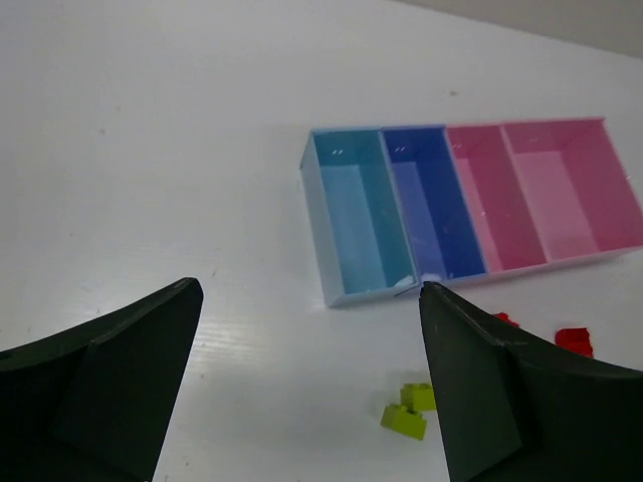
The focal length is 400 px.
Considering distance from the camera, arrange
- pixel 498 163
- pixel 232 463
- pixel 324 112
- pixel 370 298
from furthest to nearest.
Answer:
1. pixel 324 112
2. pixel 498 163
3. pixel 370 298
4. pixel 232 463

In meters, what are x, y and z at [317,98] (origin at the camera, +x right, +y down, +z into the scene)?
(-0.004, -0.179, 0.482)

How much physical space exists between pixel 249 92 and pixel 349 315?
11.12 inches

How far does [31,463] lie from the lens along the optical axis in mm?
69

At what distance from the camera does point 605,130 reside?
475 millimetres

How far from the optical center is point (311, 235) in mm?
428

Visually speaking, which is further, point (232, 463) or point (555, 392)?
point (232, 463)

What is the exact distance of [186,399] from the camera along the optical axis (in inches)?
13.99

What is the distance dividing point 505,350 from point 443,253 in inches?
14.92

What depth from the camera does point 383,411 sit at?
1.277 feet

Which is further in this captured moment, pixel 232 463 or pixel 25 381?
pixel 232 463

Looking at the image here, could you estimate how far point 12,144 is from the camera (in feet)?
1.279

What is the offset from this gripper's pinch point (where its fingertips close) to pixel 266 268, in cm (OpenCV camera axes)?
(-5.0, 0.8, 25.7)

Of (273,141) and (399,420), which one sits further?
(273,141)

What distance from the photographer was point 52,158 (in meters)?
0.394

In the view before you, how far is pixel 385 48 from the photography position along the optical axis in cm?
52.9

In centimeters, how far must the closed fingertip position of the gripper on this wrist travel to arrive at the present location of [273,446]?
27.2

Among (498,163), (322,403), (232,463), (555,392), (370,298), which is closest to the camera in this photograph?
(555,392)

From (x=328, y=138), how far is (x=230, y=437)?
298 mm

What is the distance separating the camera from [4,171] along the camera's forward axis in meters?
0.381

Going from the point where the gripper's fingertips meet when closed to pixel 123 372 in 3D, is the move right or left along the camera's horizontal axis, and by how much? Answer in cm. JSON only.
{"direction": "left", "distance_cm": 4.1}

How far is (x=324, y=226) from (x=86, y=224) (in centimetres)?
23.1

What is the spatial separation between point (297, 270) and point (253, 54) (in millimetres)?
275

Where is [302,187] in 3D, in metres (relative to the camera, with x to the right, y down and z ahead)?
(-0.021, -0.064, 0.442)

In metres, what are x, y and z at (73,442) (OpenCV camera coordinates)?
(-0.048, 0.039, 0.076)

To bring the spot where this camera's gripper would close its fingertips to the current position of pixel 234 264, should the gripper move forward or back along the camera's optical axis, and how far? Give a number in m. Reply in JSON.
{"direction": "forward", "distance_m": 0.252}

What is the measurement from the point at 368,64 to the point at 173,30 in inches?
9.60
